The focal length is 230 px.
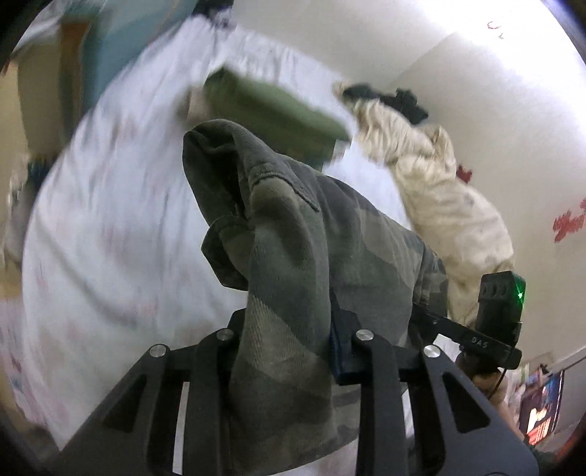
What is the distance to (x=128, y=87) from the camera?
0.26 meters

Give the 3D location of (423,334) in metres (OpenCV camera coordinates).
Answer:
(0.161, 0.124, 0.228)

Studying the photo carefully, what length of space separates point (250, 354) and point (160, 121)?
1.308ft

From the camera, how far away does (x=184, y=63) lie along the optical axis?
0.40 m

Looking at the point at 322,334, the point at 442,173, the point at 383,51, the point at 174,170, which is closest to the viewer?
the point at 322,334

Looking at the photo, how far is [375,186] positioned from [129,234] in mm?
678

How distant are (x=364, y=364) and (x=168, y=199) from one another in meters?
0.31

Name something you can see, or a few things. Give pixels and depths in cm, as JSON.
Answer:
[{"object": "camouflage pants", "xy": [293, 234], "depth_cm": 9.5}]

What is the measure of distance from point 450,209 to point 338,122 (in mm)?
540

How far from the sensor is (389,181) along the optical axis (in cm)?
79.6

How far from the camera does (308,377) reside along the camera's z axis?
74 millimetres

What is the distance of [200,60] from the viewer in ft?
1.49

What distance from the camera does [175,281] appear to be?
0.24 meters

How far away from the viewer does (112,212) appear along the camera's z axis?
22.0 centimetres

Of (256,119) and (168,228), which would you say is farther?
(256,119)

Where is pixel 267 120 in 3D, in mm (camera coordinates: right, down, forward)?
(-45, -190, 339)

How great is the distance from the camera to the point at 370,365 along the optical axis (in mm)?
62

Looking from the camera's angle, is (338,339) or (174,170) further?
(174,170)
